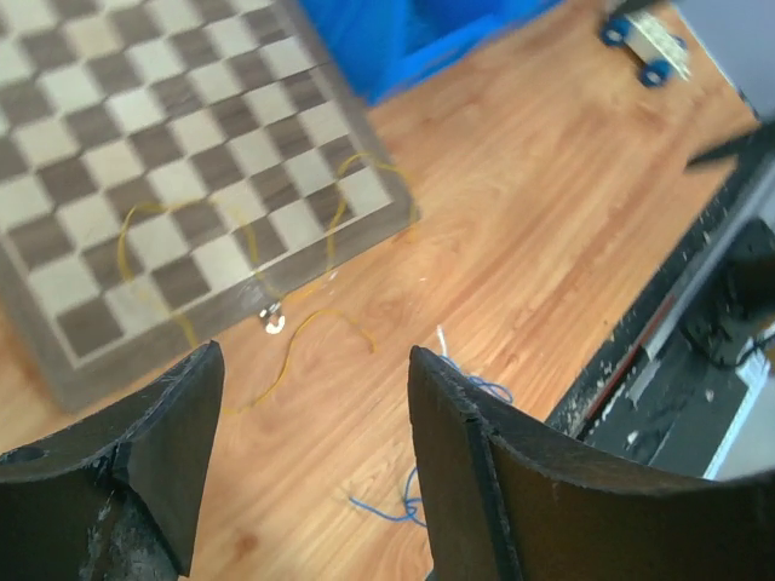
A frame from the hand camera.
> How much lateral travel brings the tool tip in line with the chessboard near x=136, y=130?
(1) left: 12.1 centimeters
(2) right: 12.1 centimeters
1
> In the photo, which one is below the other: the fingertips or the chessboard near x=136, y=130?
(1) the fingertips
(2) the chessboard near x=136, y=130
1
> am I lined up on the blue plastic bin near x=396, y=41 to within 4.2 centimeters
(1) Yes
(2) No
2
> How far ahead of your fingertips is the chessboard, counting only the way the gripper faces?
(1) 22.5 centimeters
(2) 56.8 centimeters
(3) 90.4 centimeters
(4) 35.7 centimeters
1
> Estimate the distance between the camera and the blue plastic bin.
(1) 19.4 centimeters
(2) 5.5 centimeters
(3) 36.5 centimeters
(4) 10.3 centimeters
3
